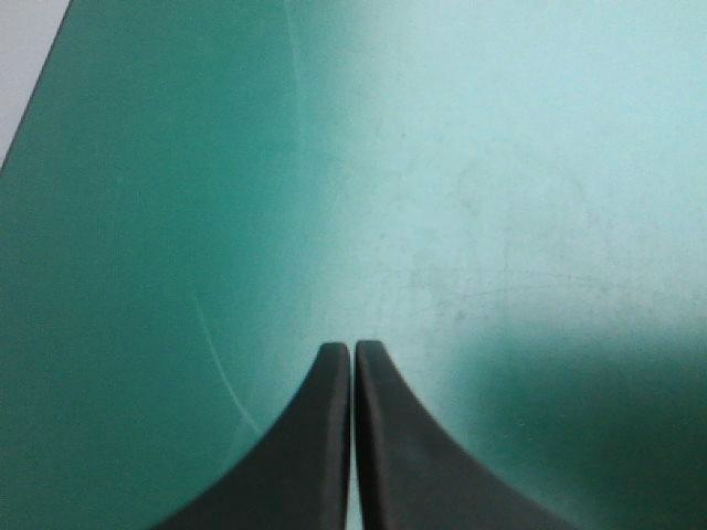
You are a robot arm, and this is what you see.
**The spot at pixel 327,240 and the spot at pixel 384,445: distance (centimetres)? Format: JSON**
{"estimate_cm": 27.2}

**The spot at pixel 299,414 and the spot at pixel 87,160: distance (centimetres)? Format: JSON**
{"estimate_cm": 29.9}

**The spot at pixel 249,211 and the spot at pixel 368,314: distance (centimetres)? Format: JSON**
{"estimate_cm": 9.9}

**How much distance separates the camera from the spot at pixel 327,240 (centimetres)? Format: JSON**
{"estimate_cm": 34.8}

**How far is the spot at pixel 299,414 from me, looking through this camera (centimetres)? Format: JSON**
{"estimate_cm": 8.6}

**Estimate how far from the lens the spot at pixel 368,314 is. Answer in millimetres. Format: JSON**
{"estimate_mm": 340}

